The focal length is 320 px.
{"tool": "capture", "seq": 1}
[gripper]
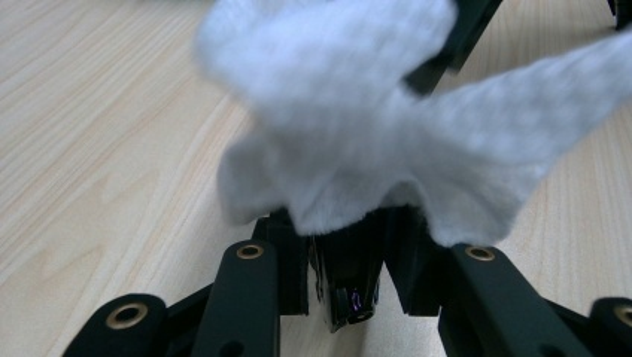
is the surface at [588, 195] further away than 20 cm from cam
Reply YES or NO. NO.
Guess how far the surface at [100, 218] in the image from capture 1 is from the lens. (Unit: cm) About 14.3 cm.
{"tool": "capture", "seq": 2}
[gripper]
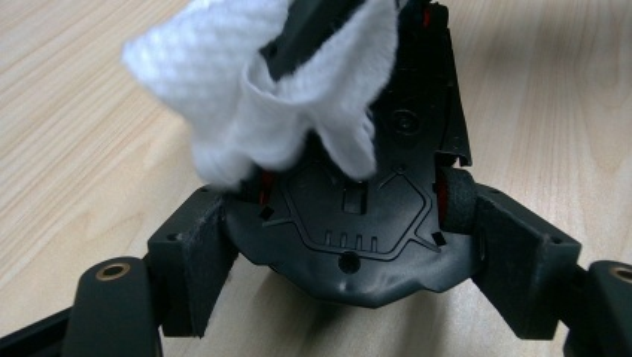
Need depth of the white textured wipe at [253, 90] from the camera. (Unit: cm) About 6.8 cm.
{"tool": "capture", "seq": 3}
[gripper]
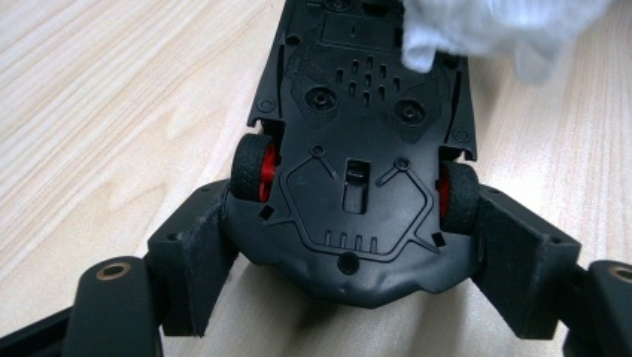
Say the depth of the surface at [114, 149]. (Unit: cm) About 13.8 cm.
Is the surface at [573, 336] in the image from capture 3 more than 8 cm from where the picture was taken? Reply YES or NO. NO.
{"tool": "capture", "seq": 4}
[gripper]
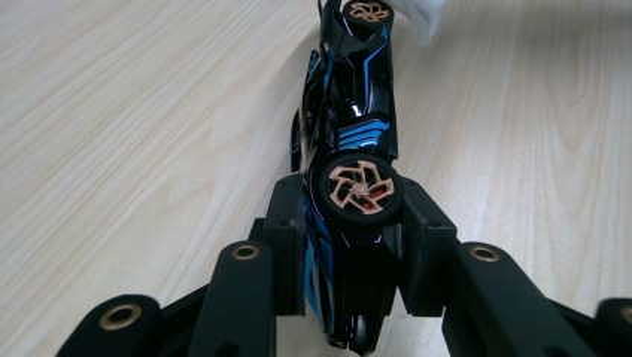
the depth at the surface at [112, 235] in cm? About 15.1 cm.
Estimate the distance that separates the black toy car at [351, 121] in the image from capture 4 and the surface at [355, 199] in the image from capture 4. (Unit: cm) About 2.4 cm.
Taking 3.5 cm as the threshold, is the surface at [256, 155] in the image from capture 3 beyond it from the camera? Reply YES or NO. YES.
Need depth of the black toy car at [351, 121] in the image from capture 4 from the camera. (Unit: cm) About 8.9 cm.
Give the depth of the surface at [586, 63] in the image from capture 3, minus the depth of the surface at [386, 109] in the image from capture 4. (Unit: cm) 5.1 cm.
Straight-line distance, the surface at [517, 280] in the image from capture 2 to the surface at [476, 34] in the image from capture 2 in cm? About 15.8 cm.
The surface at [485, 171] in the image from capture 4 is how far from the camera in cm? About 16.5 cm.
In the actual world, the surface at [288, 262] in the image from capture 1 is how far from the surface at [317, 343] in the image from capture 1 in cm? About 5.5 cm.
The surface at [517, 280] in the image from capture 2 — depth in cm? About 6.5 cm.
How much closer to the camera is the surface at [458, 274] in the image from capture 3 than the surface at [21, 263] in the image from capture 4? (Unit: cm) 7.5 cm.
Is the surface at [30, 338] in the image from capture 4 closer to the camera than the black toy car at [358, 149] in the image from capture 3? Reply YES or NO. NO.
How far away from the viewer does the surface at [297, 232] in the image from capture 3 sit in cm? About 7.1 cm.
